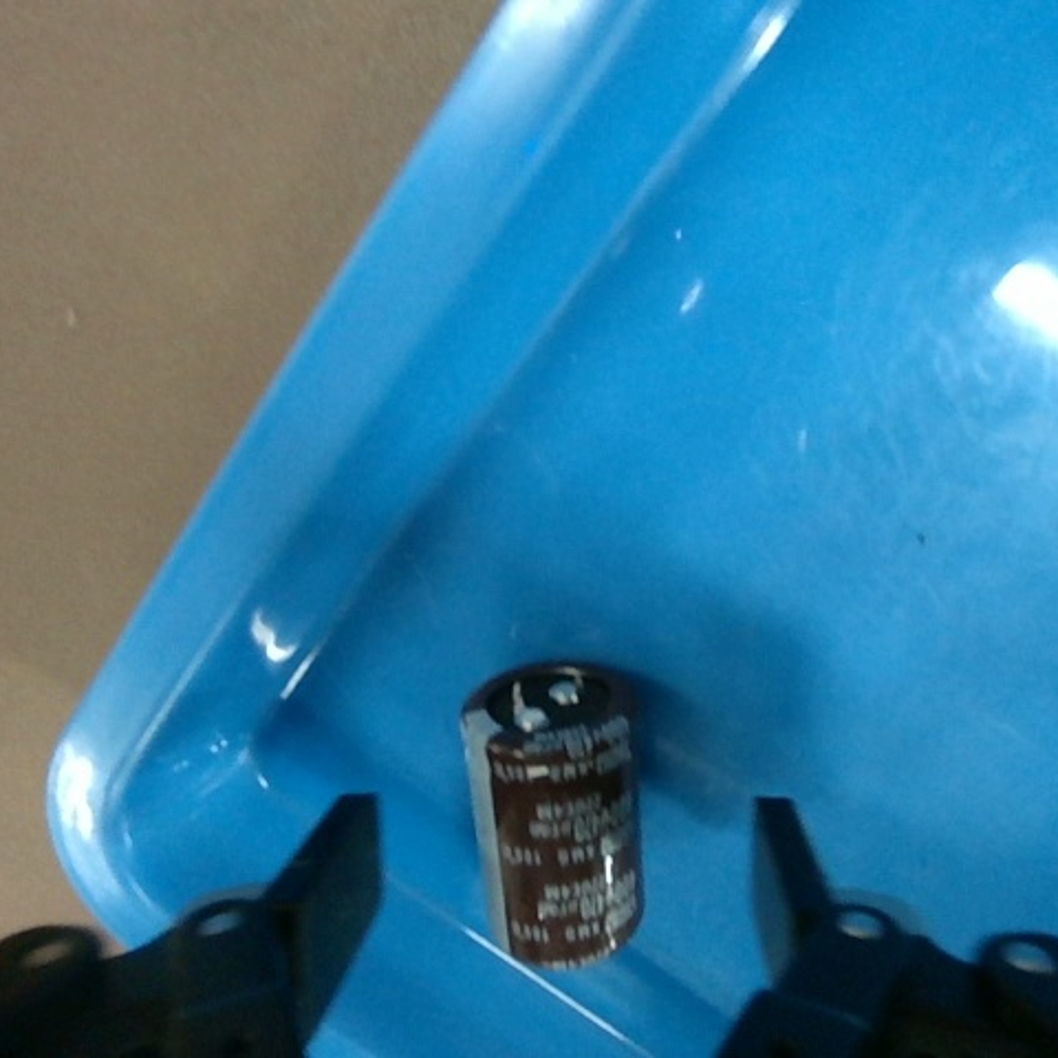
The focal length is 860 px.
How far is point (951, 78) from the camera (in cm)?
11.8
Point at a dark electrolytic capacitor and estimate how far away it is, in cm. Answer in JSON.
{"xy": [549, 743], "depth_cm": 13.3}
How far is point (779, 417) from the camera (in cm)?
13.8
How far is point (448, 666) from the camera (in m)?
0.162
